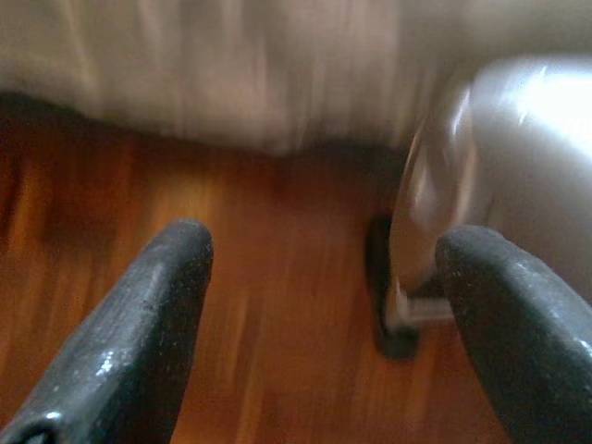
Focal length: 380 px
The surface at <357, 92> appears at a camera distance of 28.4 centimeters.
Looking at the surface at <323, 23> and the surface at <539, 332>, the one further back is the surface at <323, 23>.
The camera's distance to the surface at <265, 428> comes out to 56.4 centimeters.
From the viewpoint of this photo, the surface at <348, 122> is 33.0 centimeters away.
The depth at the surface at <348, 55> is 24.7 centimeters.
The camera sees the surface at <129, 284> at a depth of 6.7 centimeters.
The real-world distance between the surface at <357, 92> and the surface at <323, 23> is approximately 7.0 centimeters.
